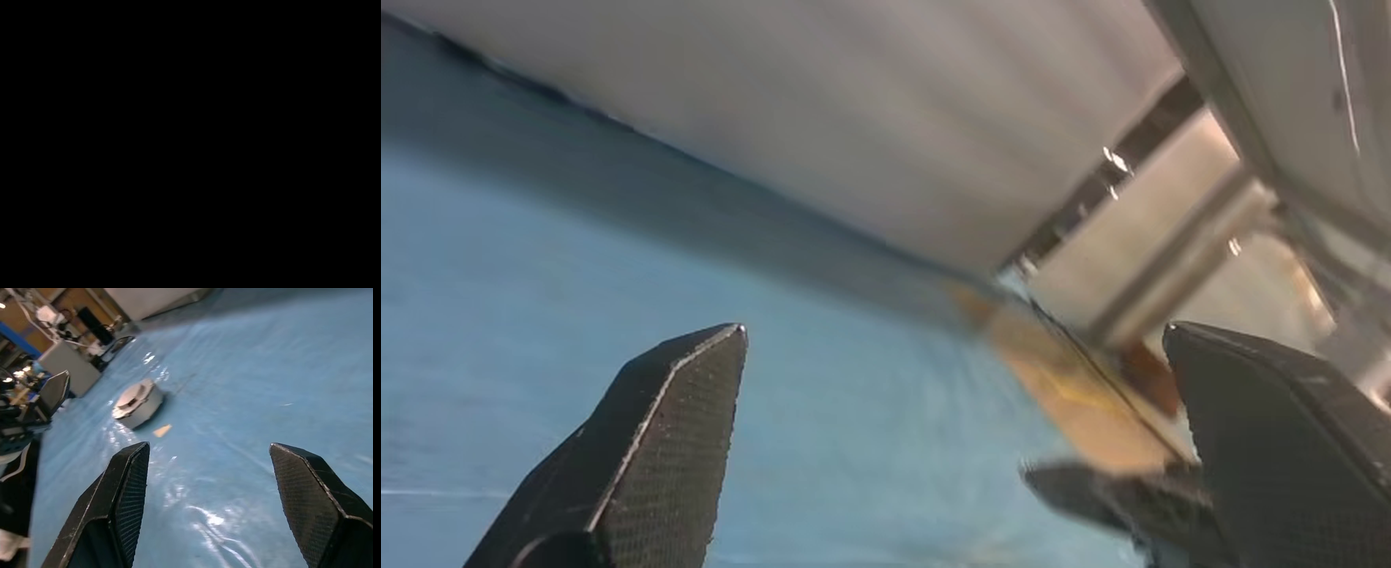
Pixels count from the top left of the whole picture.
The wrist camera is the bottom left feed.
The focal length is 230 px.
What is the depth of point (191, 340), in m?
0.478
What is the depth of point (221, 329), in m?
0.422
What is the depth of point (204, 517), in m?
0.198
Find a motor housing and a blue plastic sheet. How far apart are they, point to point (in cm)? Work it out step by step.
Motor housing: pixel (138, 404), depth ≈ 32.9 cm
Blue plastic sheet: pixel (244, 399), depth ≈ 25.5 cm
Offset in the image plane ≈ 13.3 cm
Depth offset = 32.9 - 25.5 = 7.4 cm
Distance = √(offset in the image plane² + depth offset²) = √(13.3² + 7.4²) = 15.2 cm
